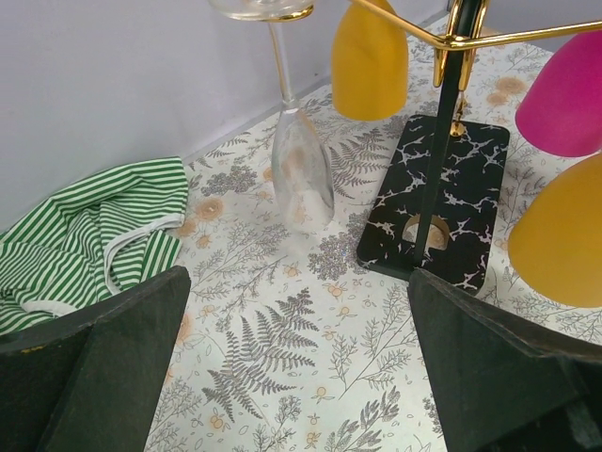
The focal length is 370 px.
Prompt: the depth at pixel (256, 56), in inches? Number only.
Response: 22.6

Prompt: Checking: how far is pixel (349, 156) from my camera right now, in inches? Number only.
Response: 21.2

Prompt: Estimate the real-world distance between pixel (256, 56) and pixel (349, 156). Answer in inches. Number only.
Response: 8.7

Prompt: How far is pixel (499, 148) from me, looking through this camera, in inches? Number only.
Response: 18.9

